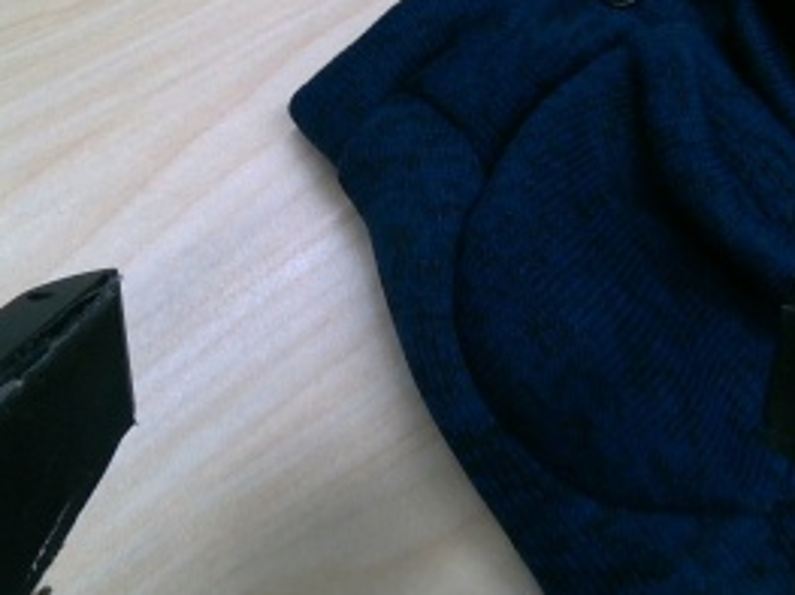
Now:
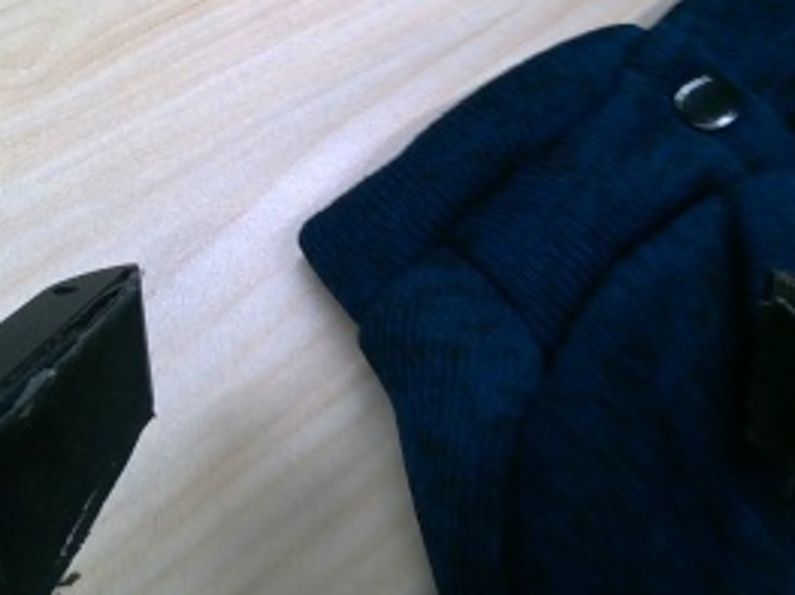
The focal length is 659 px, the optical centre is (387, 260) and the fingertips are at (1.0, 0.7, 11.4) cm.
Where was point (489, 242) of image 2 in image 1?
[436, 80]
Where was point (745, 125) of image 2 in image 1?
out of view
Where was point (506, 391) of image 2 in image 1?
[451, 185]
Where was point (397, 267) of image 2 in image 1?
[365, 110]
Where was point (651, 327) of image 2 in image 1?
[566, 137]
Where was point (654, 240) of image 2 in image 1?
[571, 78]
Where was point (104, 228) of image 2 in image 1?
[131, 113]
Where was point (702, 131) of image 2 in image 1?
[616, 7]
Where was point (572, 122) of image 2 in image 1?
out of view
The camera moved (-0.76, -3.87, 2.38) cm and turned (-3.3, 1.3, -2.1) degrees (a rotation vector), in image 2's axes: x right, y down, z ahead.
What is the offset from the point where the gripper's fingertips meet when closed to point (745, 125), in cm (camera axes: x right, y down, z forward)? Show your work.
Same point in image 1: out of view, so can't triangulate
Depth by eye ≈ 12.5 cm
Right of the camera = (x - centre x) × depth / focal length = (745 - 387) × 12.5 / 659 = 6.8 cm
Down from the camera = (y - centre y) × depth / focal length = (125 - 260) × 12.5 / 659 = -2.6 cm
From the fingertips = (right, down, depth) - fingertips = (6.8, -2.6, 12.5) - (1.0, 0.7, 11.4) = (5.8, -3.3, 1.1) cm
If I closed now, would that point be between the fingertips? no
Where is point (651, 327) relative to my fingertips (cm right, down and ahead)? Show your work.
Same point in image 1: (566, 137)
Lens distortion: small
With the camera's turn undone = (566, 137) rotated by (3.3, -1.3, 2.1) degrees = (557, 105)
Parallax in y = 105 - 327 = -222 px
Pixels from centre = 105 - 260 = -155 px
Depth = (focal length × move down - pixels from centre × move ahead) / parallax = (659 × (-3.87) - (-155) × 2.38) / (-222) = (-2550.33 - (-368.9)) / (-222) = -2181.43 / (-222) = 9.8 cm
Right of the camera = (x - centre x) × depth / focal length = (651 - 387) × 9.8 / 659 = 3.9 cm
Down from the camera = (y - centre y) × depth / focal length = (327 - 260) × 9.8 / 659 = 1.0 cm
From the fingertips = (right, down, depth) - fingertips = (3.9, 1.0, 9.8) - (1.0, 0.7, 11.4) = (2.9, 0.3, -1.6) cm
If I closed now, would that point be between the fingertips? maybe
